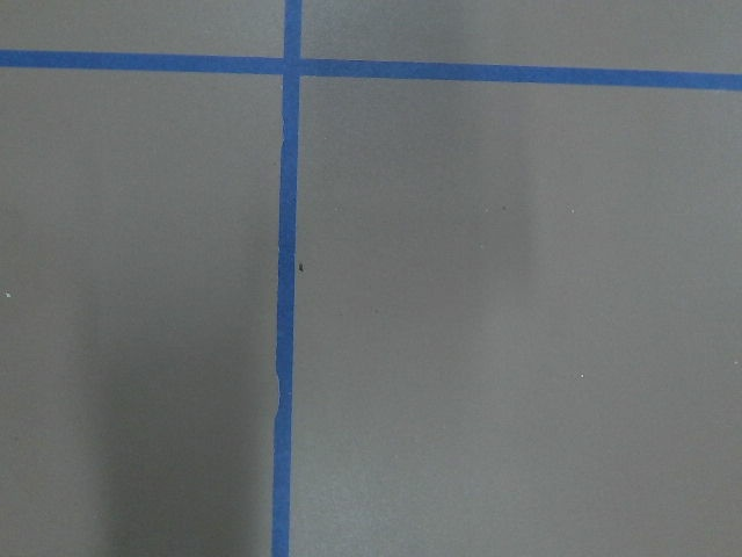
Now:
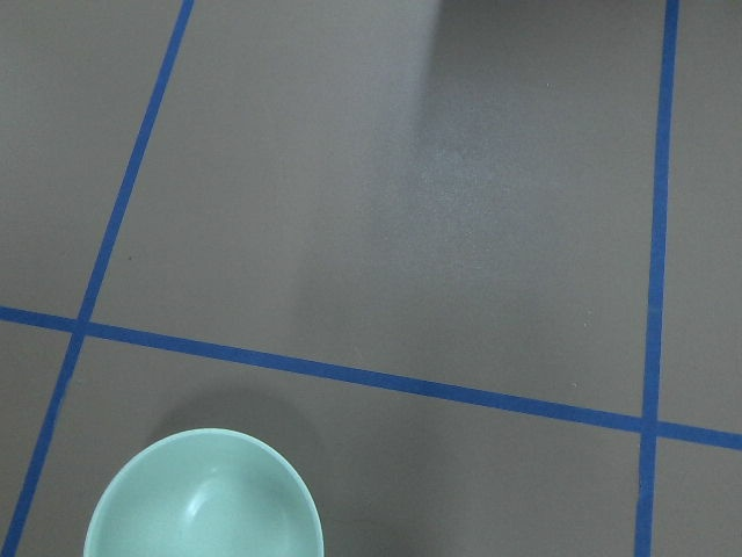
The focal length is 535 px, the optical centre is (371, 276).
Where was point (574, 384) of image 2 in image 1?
[209, 33]
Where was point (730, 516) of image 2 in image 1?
[381, 149]
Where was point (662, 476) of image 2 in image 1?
[309, 118]
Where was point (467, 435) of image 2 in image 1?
[93, 105]
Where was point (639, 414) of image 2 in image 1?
[279, 55]
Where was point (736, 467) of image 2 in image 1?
[387, 97]
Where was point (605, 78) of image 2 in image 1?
out of view
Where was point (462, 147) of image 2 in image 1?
out of view
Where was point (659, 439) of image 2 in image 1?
[304, 79]
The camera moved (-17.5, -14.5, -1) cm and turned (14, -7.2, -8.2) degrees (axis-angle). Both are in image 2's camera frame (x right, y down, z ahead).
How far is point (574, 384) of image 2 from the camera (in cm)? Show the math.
Same point in image 1: (209, 33)
Lens distortion: small
With the camera's turn undone = (209, 33) rotated by (-14, 7.2, 8.2) degrees = (313, 168)
Parallax in x = 313 - 574 = -261 px
Pixels from centre = 313 - 371 = -58 px
Depth = (focal length * move right - pixels from centre * move ahead) / parallax = (535 * (-17.5) - (-58) * (-1)) / (-261) = (-9362.5 - 58) / (-261) = -9420.5 / (-261) = 36.1 cm
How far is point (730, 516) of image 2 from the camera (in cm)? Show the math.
Same point in image 1: (381, 149)
Lens distortion: small
With the camera's turn undone = (381, 149) rotated by (-14, 7.2, 8.2) degrees = (456, 289)
Parallax in x = 456 - 730 = -274 px
Pixels from centre = 456 - 371 = 85 px
Depth = (focal length * move right - pixels from centre * move ahead) / parallax = (535 * (-17.5) - 85 * (-1)) / (-274) = (-9362.5 - (-85)) / (-274) = -9277.5 / (-274) = 33.9 cm
